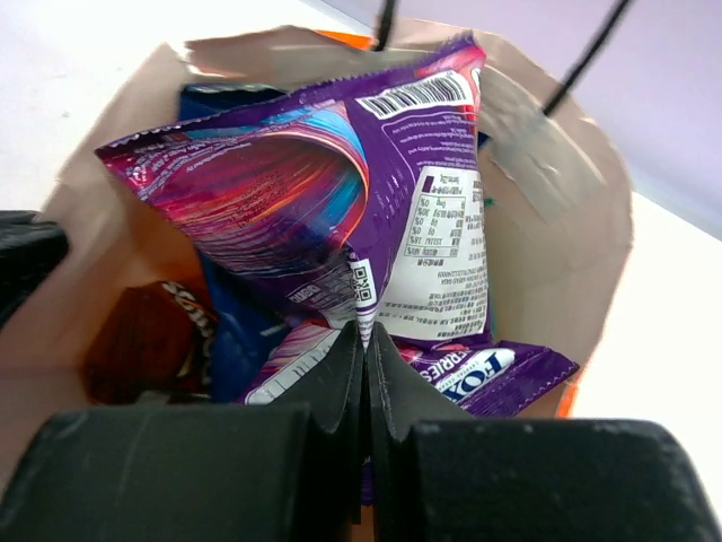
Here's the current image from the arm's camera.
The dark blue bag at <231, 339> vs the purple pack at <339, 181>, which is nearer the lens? The purple pack
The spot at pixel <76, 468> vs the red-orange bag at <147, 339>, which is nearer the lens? The spot at pixel <76, 468>
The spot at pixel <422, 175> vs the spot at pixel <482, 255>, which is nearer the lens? The spot at pixel <422, 175>
